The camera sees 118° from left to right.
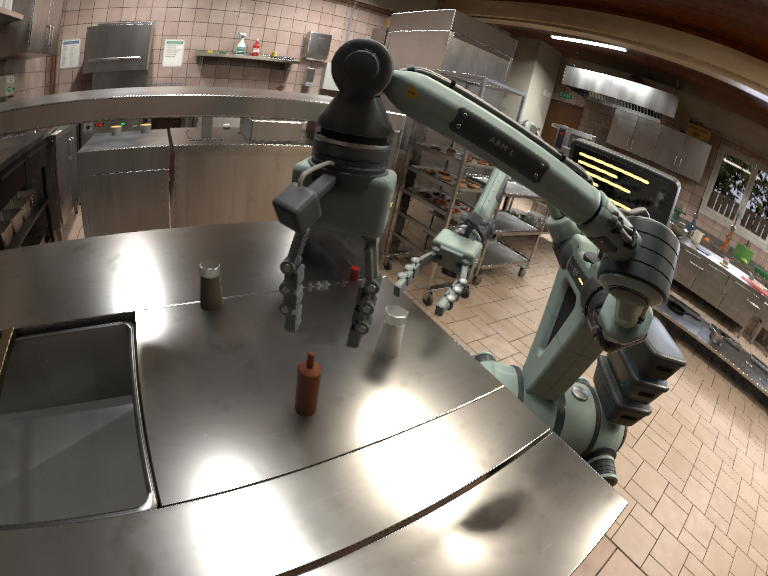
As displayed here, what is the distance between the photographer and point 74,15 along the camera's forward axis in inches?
84.88

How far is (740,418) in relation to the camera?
75.78 inches

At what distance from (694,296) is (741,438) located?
3.42 meters

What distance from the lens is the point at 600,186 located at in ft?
2.21

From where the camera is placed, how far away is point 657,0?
183.8 centimetres

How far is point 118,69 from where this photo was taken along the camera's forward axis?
7.789ft

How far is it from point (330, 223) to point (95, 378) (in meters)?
0.53

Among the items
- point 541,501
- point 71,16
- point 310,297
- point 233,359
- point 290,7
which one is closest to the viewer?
point 541,501

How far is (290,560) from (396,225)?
2.77 metres

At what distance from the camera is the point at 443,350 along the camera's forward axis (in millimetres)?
589

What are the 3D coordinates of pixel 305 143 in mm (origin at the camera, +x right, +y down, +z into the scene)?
(-483, -890, 2154)

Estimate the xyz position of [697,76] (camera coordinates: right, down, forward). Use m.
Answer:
(3.900, -2.631, 2.952)

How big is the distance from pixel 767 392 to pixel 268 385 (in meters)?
3.94

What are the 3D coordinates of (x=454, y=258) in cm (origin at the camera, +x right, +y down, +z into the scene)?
(12.6, -5.3, 65.8)

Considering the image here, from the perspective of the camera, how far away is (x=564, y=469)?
16.07 inches

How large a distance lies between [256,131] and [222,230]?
1.45 meters

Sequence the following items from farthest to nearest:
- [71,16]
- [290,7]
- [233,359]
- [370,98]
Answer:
[290,7], [71,16], [233,359], [370,98]

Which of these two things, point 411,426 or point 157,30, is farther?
point 157,30

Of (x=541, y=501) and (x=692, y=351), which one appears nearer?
(x=541, y=501)

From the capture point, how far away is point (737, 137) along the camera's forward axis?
131.16 inches

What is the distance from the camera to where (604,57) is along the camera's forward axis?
434.1cm

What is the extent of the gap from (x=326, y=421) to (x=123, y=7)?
4546 millimetres
